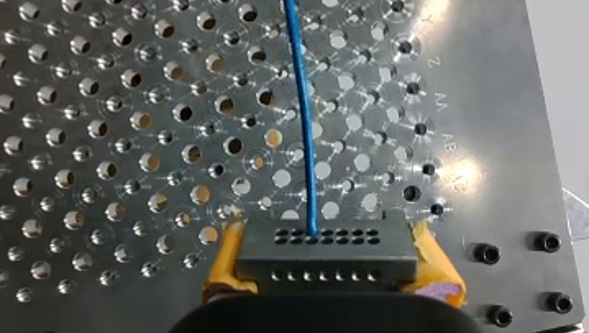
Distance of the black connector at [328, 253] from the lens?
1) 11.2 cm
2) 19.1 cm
1)
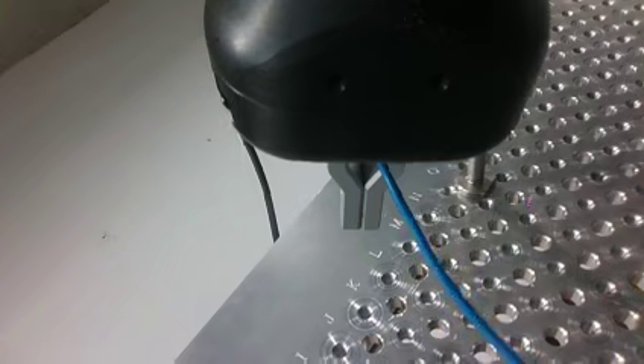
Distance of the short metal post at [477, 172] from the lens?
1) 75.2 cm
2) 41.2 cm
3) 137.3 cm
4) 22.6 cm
4)
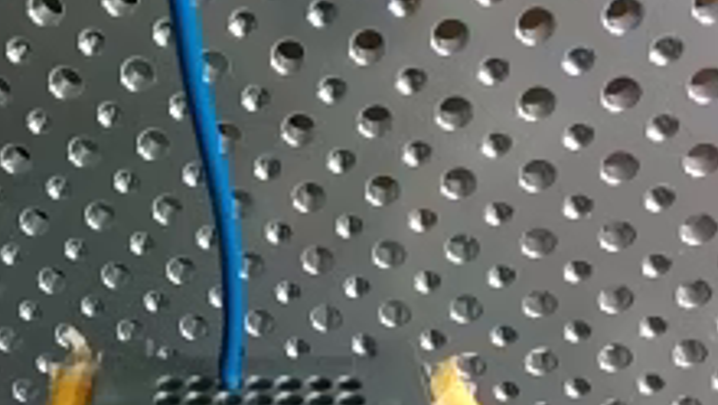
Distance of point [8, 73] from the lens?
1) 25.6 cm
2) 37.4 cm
1)
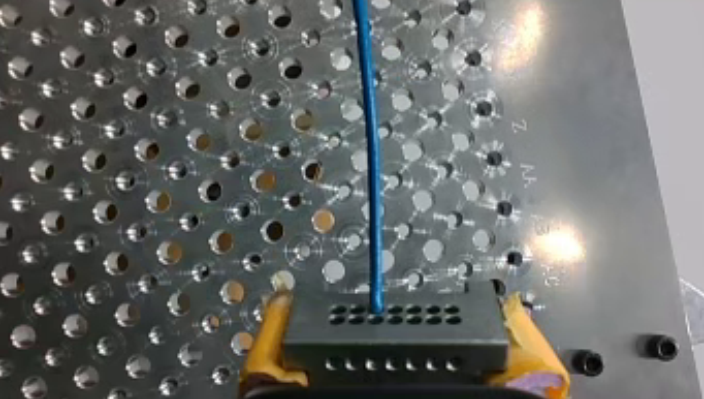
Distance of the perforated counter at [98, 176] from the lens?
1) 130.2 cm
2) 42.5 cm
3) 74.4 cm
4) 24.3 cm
4)
